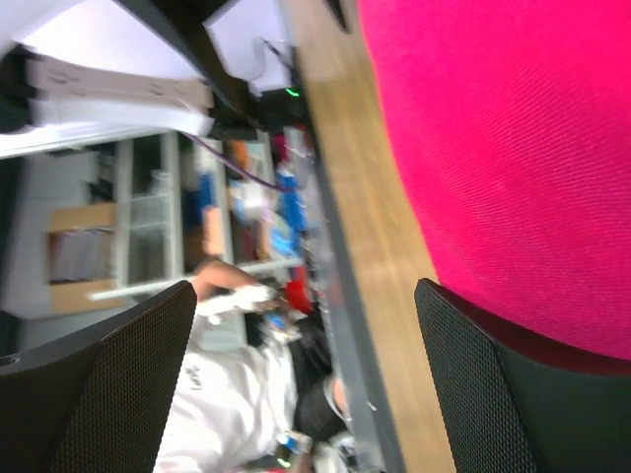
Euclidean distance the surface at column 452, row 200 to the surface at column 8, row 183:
123.1 inches
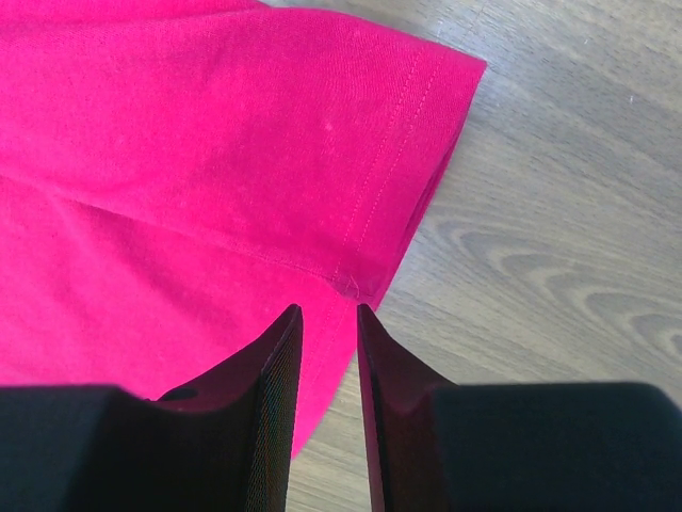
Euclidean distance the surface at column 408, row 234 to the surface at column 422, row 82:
2.4 inches
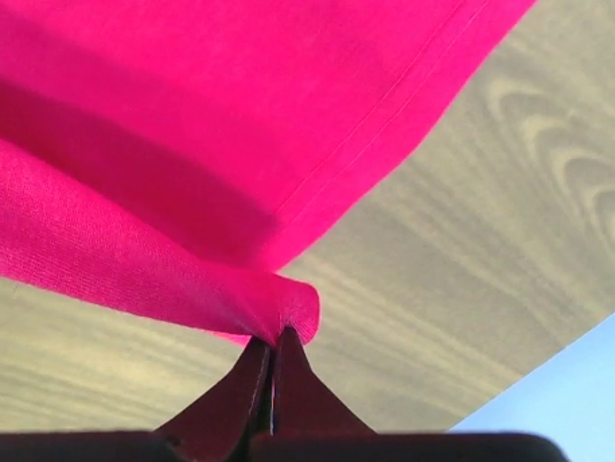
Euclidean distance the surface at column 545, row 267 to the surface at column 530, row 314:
1.2 inches
